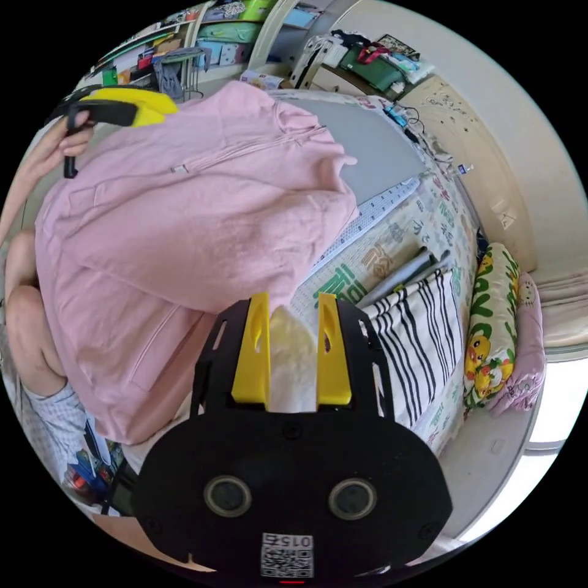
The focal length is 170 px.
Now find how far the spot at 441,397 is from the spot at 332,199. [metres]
0.694 metres

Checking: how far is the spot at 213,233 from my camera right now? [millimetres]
285 millimetres

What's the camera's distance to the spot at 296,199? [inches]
13.9 inches

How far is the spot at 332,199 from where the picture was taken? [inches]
15.1 inches

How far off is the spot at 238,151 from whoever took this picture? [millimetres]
308 millimetres

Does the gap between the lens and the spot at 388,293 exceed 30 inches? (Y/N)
N

